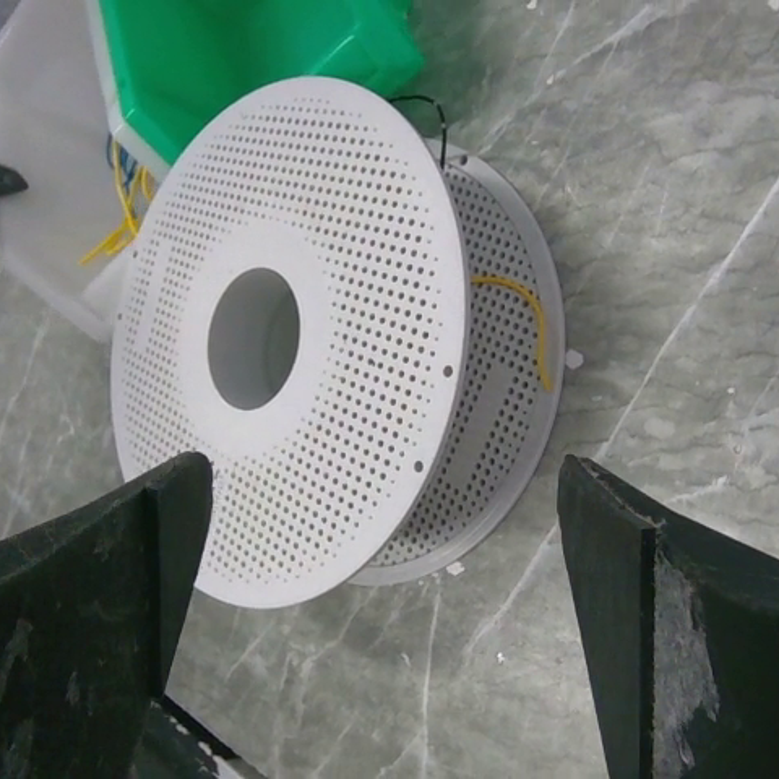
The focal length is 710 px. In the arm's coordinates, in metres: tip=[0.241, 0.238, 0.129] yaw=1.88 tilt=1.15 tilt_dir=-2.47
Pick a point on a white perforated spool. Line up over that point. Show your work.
White perforated spool: pixel (304, 195)
Going straight down, the gripper lands at: (615, 481)
Error right in the picture ~ -0.084 m
Error up in the picture ~ 0.102 m
Picture right, in the arm's axes = (cos(yaw), sin(yaw)) = (cos(1.88), sin(1.88)) = (-0.304, 0.953)
Picture up, in the arm's axes = (-sin(yaw), cos(yaw)) = (-0.953, -0.304)
Move = error right * picture right + error up * picture up = -0.084 * (-0.304, 0.953) + 0.102 * (-0.953, -0.304) = (-0.072, -0.111) m
New position = tip + move = (0.241, 0.238) + (-0.072, -0.111) = (0.169, 0.127) m
Length of the move = sqrt((-0.072)**2 + (-0.111)**2) = 0.132 m
Lined up to begin with (within 0.02 m)? 0.132 >= 0.02, so no
